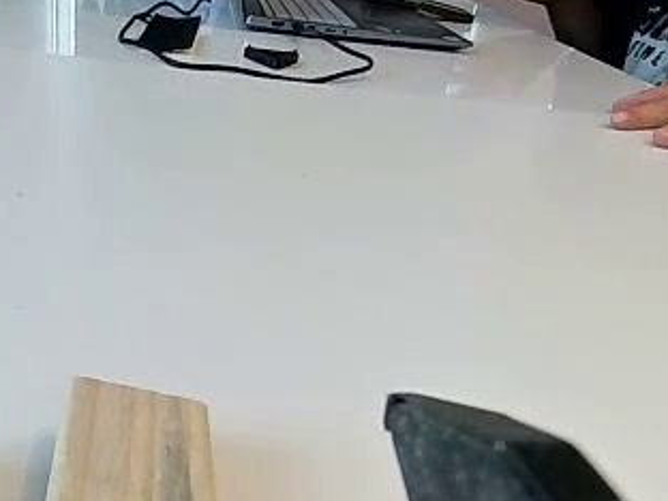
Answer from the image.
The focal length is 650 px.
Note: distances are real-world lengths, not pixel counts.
distance pixel x=562, y=461 and pixel x=118, y=300
Answer in a sentence.
The direct distance between pixel x=562, y=461 and pixel x=118, y=300 works out to 17.7 cm.
So how far away from us is pixel x=5, y=313 in this picture? Answer in a sentence.
The camera sees pixel x=5, y=313 at a depth of 19.8 cm.
which of pixel x=73, y=296 and pixel x=562, y=461 does the camera see from farther away
Answer in a sentence.
Measured from the camera, the farther of pixel x=73, y=296 and pixel x=562, y=461 is pixel x=73, y=296.
Check if pixel x=33, y=272 is closer to camera than pixel x=405, y=412.
Nope
I want to know how far pixel x=118, y=300 is from the camera. Answer in a sentence.
The distance from the camera to pixel x=118, y=300 comes out to 21.9 cm.
Pixel x=187, y=454 — depth? Answer in a sentence.
Looking through the camera, pixel x=187, y=454 is about 13.4 cm away.
what's the real distance pixel x=5, y=313 to pixel x=33, y=272
Answer in a sentence.
The estimated distance from pixel x=33, y=272 to pixel x=5, y=313 is 2.8 cm.
